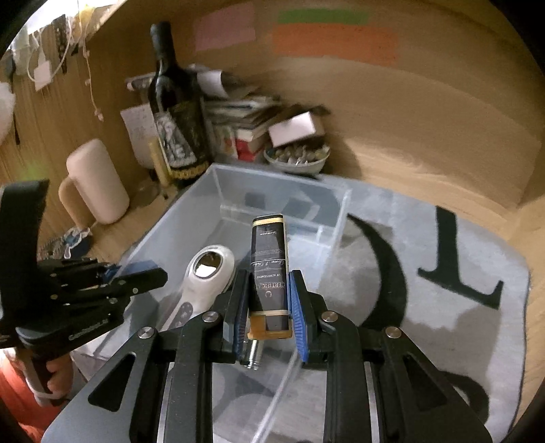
> Say whether point 109,183 sits closer to the lens than point 338,216 does. Reply YES or NO.
NO
> For this photo, is point 431,248 or point 313,382 closer to the camera?
point 313,382
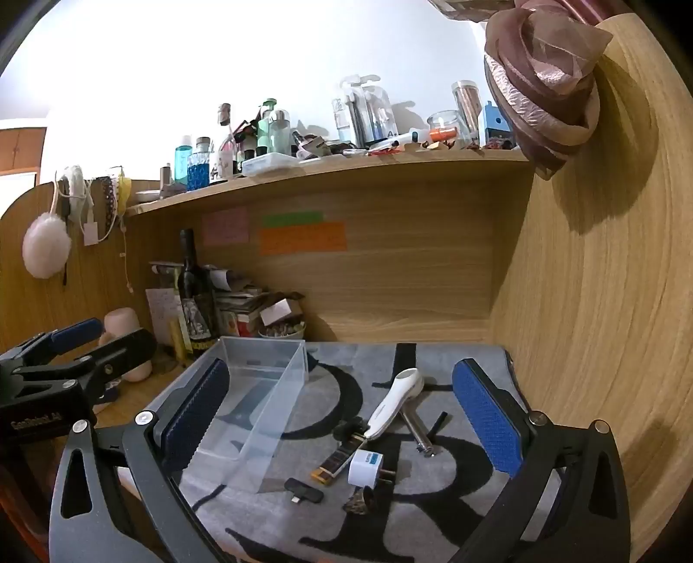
> Say whether point 351,88 sits closer to the lens than point 156,140 does. Reply YES or NO.
YES
> For this photo, is point 199,98 or point 549,228 closer to the camera?
point 549,228
